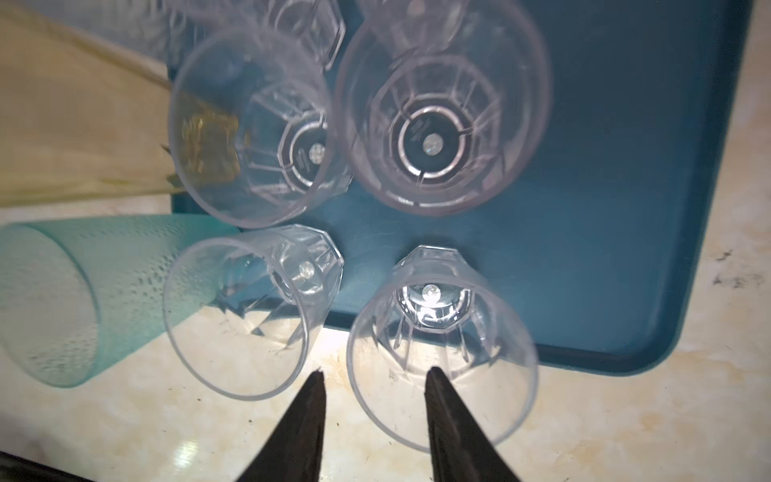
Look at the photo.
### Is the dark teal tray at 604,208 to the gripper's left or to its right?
right

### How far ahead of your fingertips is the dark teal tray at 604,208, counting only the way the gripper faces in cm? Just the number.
10.9

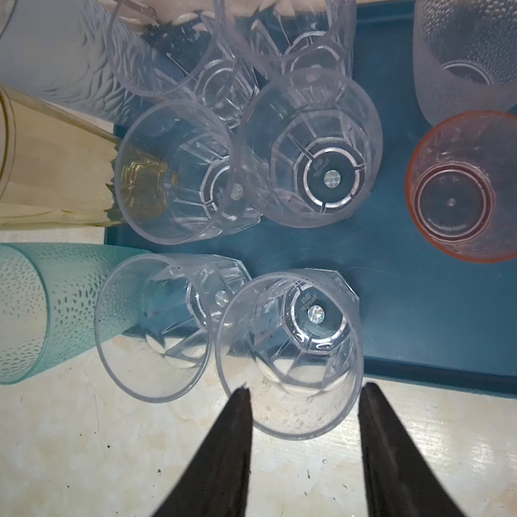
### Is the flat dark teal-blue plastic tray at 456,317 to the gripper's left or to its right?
right

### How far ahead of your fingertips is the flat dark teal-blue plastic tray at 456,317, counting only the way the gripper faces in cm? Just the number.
12.4

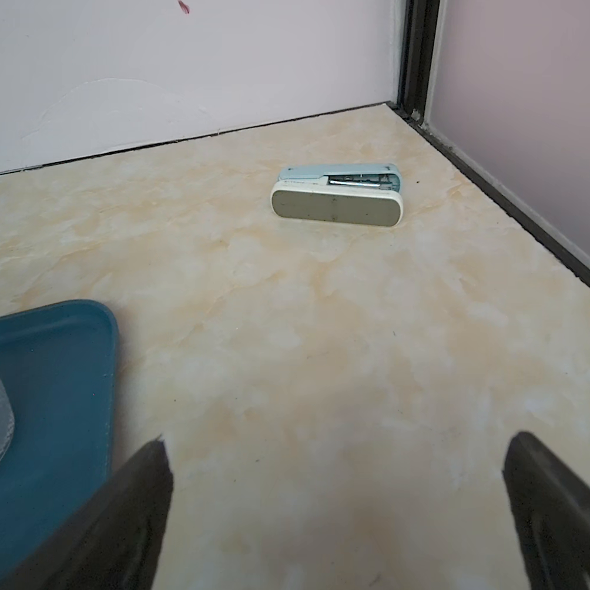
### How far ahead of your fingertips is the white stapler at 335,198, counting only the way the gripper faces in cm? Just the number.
23.2

